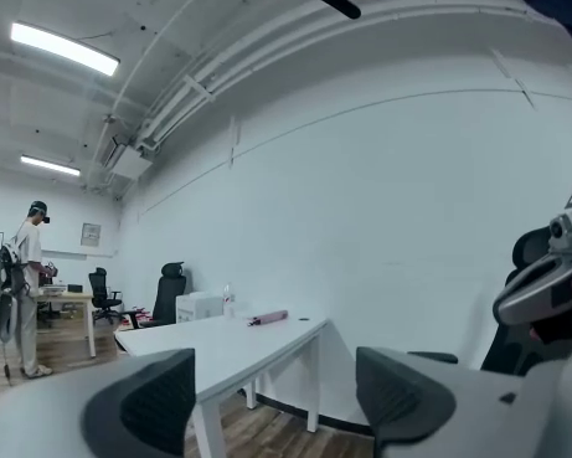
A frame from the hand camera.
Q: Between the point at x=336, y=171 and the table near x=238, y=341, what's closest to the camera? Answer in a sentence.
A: The table near x=238, y=341 is closer to the camera.
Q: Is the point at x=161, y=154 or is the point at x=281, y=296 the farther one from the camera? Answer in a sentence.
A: It would be the point at x=161, y=154.
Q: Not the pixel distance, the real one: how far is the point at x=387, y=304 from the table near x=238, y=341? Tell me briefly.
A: Approximately 76 cm.
